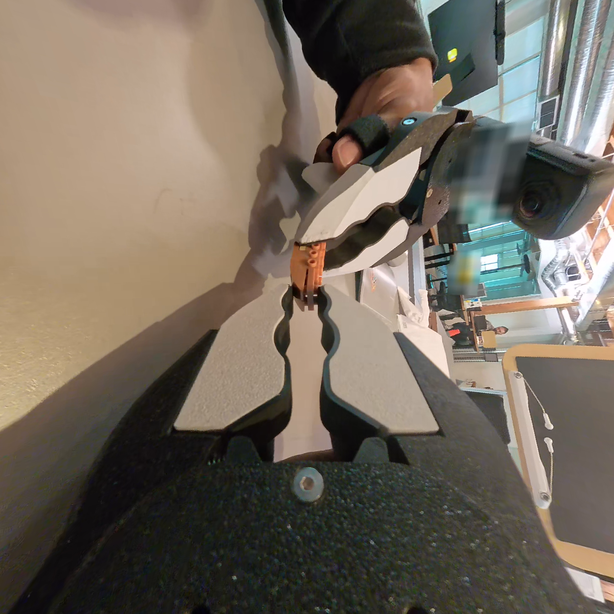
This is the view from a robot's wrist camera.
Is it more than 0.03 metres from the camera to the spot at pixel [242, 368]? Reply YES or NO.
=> YES
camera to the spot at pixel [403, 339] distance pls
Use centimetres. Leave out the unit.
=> 9.3
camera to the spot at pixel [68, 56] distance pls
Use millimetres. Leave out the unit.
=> 100
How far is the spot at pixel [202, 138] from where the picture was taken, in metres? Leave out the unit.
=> 0.148
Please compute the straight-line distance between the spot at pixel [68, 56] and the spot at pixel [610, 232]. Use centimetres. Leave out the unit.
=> 649.8
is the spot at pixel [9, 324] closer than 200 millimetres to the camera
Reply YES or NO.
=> YES
